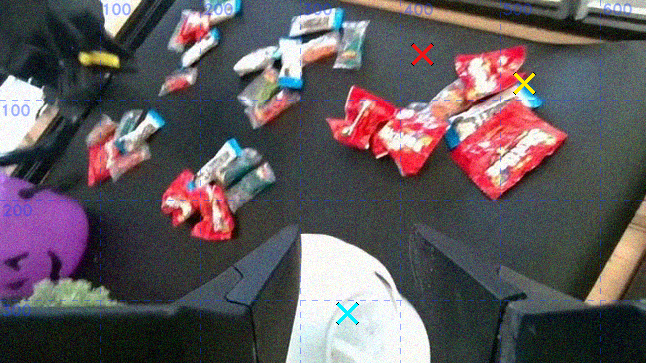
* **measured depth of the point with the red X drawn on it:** 15.8 inches
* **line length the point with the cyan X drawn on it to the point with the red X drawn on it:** 12.3 inches
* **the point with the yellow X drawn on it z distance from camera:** 13.0 inches
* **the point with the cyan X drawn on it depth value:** 12.8 inches
